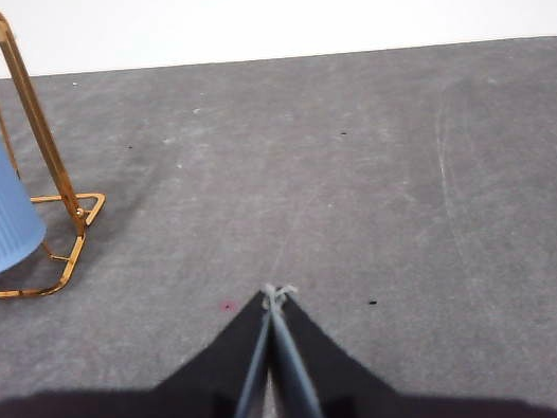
Input: which is deeper the point at (528, 18) or the point at (407, 359)
Output: point at (528, 18)
Input: What's the as-the-crow-flies distance from the point at (407, 359) to the point at (528, 18)? Give it in inches. A rough figure will do. Digits only.
Output: 25
Input: what is distance of the point at (348, 236) to the camera
Give it in inches. A rough figure will do. Digits only.
Output: 14
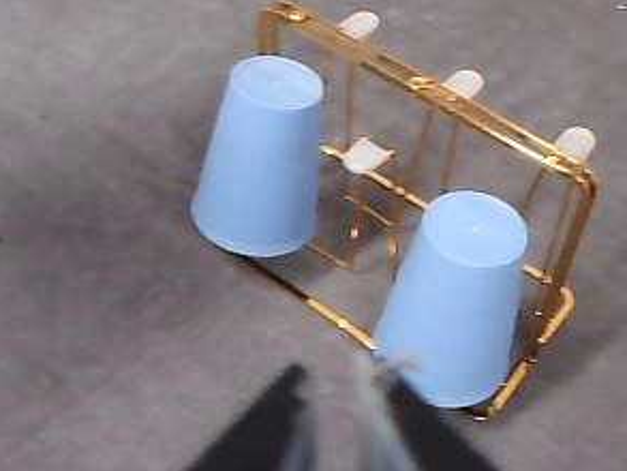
Input: which is deeper the point at (379, 5) or the point at (566, 185)
Output: point at (379, 5)
Input: What's the as-the-crow-flies distance from the point at (178, 168) to the point at (379, 5)? Give it in inches. A rough figure will do. Digits only.
Output: 10
Input: what is distance of the point at (364, 120) to the camera
Give it in inches. A rough figure will do. Digits only.
Output: 30
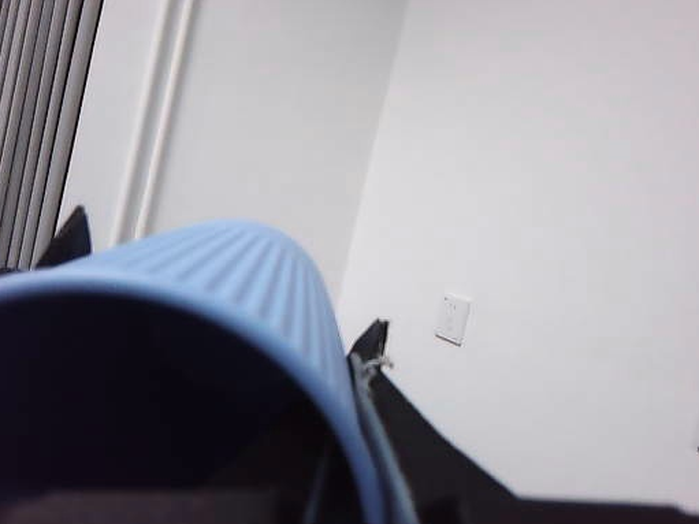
Input: which is deeper the point at (439, 374) or the point at (658, 253)
Output: point at (439, 374)
Input: What's the as-the-crow-flies distance from the point at (218, 119) to the point at (234, 431)? Give it in inches. A rough figure will do. Digits only.
Output: 41
Input: what is distance of the point at (234, 431) to the camera
Give it in inches. A rough figure will do. Digits only.
Output: 7
